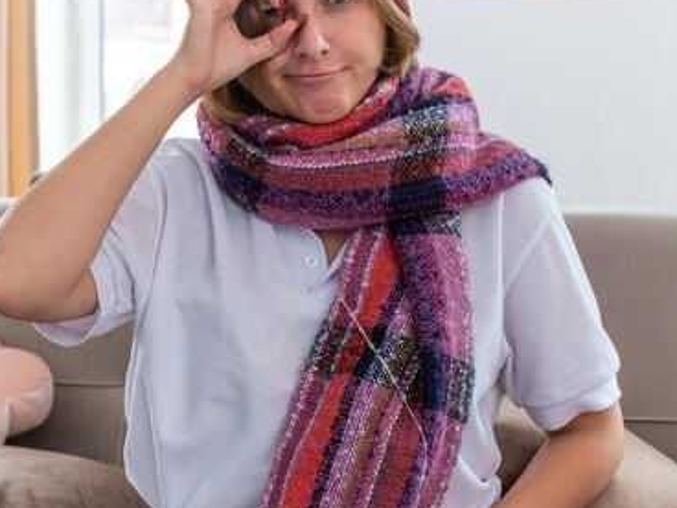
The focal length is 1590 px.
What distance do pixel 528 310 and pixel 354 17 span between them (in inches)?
13.3

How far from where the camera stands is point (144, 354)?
5.05 feet

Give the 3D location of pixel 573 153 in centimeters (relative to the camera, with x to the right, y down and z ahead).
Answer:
(69, -30, 465)

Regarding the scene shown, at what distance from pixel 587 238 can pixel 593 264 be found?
0.04m

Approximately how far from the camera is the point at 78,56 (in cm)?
499

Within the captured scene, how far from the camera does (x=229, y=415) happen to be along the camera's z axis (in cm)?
153

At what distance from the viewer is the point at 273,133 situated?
1600mm

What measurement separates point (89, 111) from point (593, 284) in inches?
126

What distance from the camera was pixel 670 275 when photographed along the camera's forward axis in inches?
80.0

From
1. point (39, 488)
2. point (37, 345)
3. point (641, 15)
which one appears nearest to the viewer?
point (39, 488)

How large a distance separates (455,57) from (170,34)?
964 mm

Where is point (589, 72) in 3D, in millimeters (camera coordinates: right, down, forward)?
(735, -531, 4615)

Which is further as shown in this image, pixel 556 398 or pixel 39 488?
pixel 39 488

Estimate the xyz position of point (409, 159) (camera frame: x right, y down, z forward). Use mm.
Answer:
(70, -94, 1564)

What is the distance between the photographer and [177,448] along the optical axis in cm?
152

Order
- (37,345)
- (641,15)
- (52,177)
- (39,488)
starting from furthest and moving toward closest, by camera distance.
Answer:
(641,15) > (37,345) > (39,488) > (52,177)

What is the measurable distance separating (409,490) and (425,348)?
134 mm

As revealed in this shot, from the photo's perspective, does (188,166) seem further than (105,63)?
No

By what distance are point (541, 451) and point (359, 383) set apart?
0.21 m

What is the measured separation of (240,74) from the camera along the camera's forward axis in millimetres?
1557

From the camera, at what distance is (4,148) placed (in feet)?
14.9

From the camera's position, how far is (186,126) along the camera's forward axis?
16.9 feet

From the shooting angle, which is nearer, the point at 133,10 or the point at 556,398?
the point at 556,398
